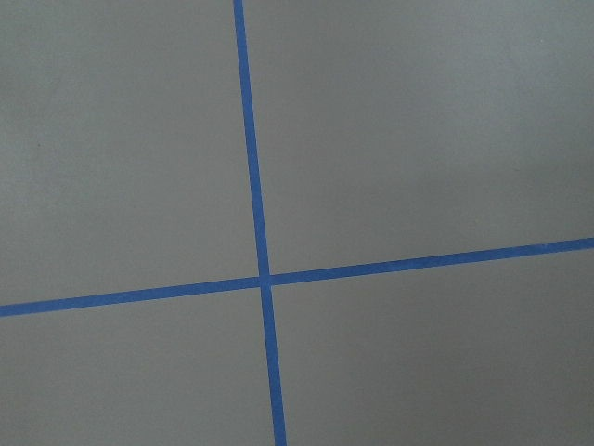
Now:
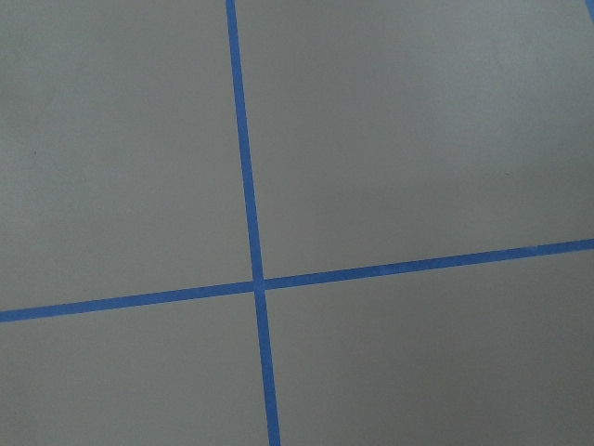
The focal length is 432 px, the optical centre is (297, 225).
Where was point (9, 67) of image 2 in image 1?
[13, 58]
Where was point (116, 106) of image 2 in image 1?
[121, 98]
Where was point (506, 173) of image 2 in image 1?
[515, 169]
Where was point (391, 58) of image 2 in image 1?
[400, 51]
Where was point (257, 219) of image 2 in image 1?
[263, 214]
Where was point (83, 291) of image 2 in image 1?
[88, 285]
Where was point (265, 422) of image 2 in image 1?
[271, 418]
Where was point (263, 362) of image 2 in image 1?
[268, 359]
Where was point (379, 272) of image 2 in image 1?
[386, 269]
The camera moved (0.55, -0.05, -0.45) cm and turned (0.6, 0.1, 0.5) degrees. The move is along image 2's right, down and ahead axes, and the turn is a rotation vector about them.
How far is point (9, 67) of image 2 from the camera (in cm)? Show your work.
Same point in image 1: (13, 58)
Lens distortion: small
Corrected for the turn = (13, 58) rotated by (-0.6, -0.1, -0.5) degrees = (12, 65)
Disparity in x = 12 - 9 = 3 px, too small to triangulate
Depth by eye: about 45.7 cm
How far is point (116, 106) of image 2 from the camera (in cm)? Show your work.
Same point in image 1: (121, 98)
Lens distortion: small
Corrected for the turn = (121, 98) rotated by (-0.6, -0.1, -0.5) degrees = (120, 104)
Disparity in x = 120 - 116 = 4 px, too small to triangulate
Depth by eye: about 44.7 cm
